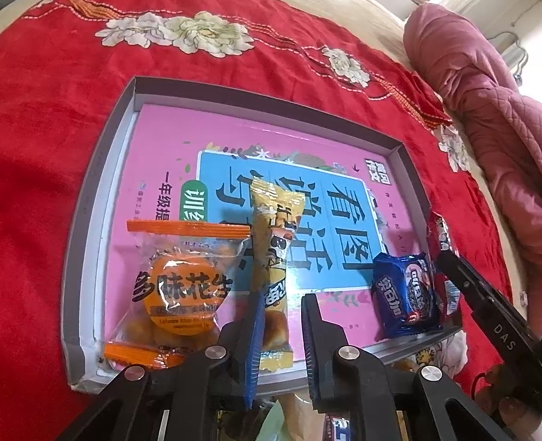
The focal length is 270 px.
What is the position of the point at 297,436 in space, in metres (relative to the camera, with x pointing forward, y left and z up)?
(0.119, -0.014, -0.126)

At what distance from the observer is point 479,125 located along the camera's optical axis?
1.744 feet

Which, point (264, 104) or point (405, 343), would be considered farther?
point (264, 104)

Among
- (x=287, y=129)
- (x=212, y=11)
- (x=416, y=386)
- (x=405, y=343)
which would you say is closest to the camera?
(x=416, y=386)

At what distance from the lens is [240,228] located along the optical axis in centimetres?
15.4

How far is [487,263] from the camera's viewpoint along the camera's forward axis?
0.322m

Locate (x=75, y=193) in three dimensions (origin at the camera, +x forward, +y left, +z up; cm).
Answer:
(14.2, 12.9, 1.9)

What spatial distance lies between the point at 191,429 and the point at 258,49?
1.171 feet

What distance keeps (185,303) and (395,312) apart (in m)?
0.155

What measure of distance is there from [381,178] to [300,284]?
0.170 m

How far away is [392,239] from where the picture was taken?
24.3 cm

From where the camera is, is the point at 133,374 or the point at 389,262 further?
the point at 389,262

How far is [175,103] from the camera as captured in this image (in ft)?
0.685

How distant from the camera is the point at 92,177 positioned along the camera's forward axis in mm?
137

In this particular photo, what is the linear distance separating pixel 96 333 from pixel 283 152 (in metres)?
0.204

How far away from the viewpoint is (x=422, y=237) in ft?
0.827

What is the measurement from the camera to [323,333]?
88 mm

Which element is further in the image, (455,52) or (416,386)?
(455,52)

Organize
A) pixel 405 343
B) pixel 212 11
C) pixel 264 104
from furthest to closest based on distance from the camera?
pixel 212 11, pixel 264 104, pixel 405 343

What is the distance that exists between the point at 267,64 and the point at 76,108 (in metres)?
0.218

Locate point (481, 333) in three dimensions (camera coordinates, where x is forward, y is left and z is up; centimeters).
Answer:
(22.6, -25.3, -13.5)

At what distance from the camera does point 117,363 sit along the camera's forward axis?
106 millimetres

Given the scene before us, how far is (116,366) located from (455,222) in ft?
1.315
